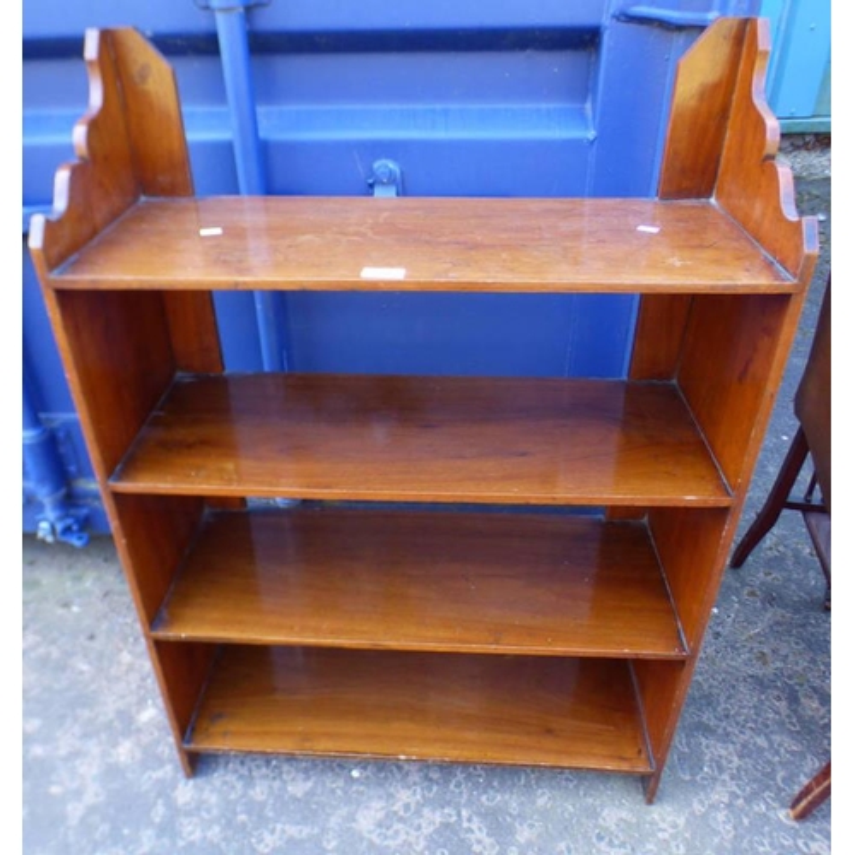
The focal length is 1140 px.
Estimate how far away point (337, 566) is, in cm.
169.6
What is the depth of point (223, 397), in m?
1.636
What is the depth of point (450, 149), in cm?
169.2
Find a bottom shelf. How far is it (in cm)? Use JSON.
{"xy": [421, 707], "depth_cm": 175.4}
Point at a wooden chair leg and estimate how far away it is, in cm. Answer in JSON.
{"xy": [773, 500], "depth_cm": 195.9}
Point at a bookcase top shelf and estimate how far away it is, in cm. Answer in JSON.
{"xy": [426, 248], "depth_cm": 139.6}
